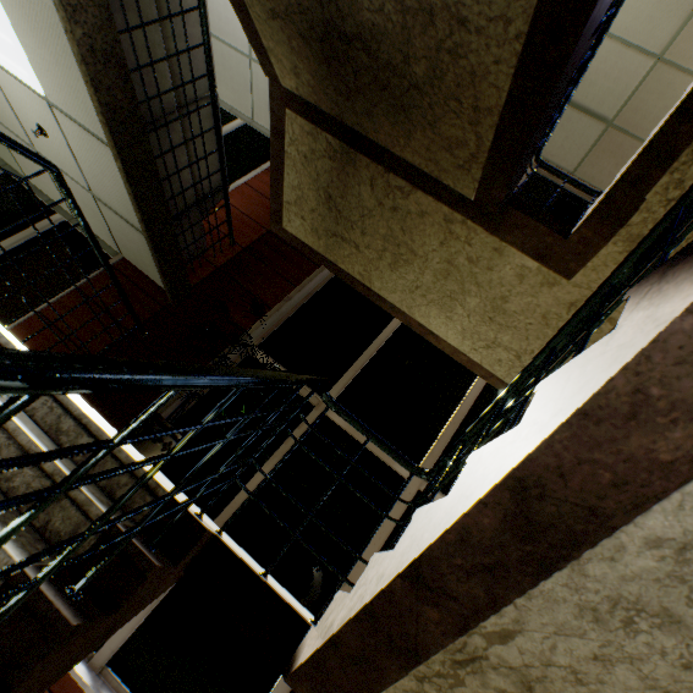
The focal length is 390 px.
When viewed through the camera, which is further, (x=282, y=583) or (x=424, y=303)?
(x=424, y=303)

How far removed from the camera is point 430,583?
3.48 ft

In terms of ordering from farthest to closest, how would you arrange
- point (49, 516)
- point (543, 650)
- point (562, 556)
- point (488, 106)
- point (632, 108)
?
point (632, 108) → point (488, 106) → point (49, 516) → point (543, 650) → point (562, 556)

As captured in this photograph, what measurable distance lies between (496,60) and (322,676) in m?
2.90

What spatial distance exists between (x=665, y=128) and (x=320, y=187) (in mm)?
3132

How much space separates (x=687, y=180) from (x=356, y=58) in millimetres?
2496

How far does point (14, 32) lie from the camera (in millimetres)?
3025

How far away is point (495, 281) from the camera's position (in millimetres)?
4001

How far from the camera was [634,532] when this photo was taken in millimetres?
804

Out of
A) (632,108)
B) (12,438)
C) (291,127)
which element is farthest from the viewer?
(632,108)

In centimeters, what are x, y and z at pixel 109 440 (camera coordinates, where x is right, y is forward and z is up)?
(-49, 79, -19)

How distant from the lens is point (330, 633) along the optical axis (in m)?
1.32

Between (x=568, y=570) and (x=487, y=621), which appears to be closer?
(x=568, y=570)

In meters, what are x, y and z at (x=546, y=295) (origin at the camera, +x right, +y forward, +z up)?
(1.89, 3.75, 0.48)

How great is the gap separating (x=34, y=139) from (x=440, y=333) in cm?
516

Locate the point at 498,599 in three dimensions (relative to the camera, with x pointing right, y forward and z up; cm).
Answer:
(38, 98, -64)

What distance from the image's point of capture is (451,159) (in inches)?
124

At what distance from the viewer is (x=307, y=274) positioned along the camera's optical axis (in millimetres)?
5506

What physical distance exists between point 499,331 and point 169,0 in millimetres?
4227

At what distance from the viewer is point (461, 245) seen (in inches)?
156

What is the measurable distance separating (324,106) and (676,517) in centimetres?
406

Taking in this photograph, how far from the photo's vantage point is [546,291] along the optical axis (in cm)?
372

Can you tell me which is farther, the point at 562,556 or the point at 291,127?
the point at 291,127
